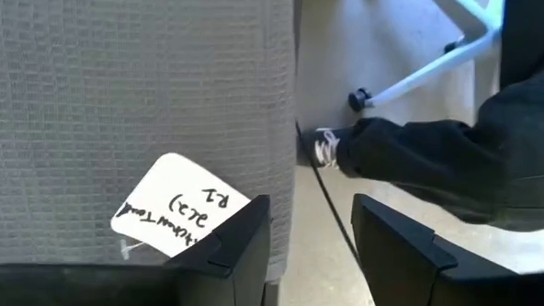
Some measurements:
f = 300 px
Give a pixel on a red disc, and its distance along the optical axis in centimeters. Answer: can't see any red disc
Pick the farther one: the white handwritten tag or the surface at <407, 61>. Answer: the surface at <407, 61>
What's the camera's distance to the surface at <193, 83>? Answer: around 12.3 cm
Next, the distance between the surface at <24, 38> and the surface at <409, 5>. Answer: around 110.6 cm
